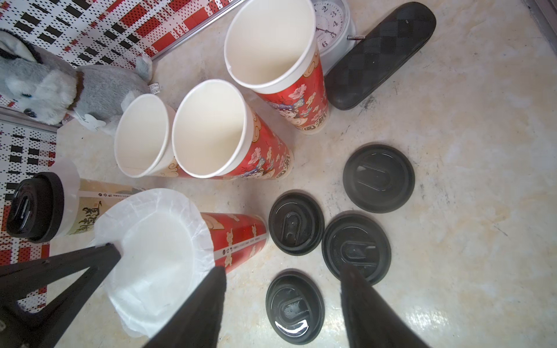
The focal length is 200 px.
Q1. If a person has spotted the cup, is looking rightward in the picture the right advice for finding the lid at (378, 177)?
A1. Yes

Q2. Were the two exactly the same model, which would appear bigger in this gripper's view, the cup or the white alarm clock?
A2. The cup

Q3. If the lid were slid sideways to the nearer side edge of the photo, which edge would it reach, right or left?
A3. Right

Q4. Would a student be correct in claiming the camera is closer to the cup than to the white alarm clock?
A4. Yes

